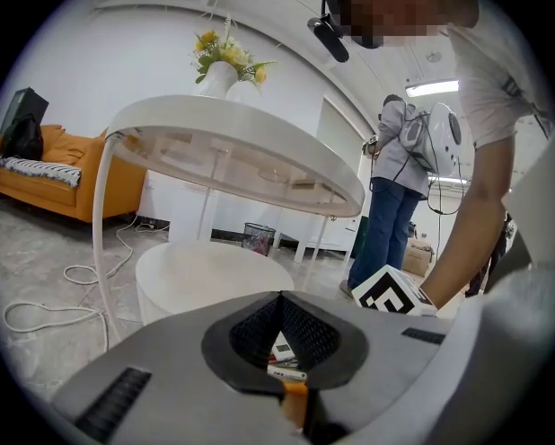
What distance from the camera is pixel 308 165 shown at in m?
0.095

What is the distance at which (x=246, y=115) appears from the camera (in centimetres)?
7.3

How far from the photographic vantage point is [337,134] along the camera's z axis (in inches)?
79.21

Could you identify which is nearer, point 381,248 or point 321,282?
point 381,248

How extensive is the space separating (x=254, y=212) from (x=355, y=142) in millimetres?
2554

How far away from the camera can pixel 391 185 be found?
622 millimetres

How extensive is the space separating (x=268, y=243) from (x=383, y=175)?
0.862 metres

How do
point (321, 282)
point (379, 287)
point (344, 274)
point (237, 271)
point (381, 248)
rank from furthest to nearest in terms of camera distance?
point (344, 274)
point (321, 282)
point (381, 248)
point (237, 271)
point (379, 287)

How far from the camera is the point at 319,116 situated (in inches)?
66.44

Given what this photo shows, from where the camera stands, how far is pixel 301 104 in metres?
1.493

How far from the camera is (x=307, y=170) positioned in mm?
98

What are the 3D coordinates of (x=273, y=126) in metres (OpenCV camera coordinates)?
(-0.003, -0.064, 0.079)

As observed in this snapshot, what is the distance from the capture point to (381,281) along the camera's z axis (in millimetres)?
126

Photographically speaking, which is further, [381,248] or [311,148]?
[381,248]

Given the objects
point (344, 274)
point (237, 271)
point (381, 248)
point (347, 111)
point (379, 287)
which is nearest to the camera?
point (379, 287)

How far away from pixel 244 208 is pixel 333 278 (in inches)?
42.10

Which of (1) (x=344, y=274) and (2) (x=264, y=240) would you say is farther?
(1) (x=344, y=274)

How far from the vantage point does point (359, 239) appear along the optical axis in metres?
2.117

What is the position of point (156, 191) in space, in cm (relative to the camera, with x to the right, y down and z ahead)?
(-105.8, -27.5, 94.3)

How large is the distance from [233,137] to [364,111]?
10.708 ft

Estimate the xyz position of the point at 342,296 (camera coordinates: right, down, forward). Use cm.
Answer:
(42.2, 48.1, 76.8)

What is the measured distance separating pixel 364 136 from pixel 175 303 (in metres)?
3.622

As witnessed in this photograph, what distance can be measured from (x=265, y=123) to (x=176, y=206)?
100.1 cm
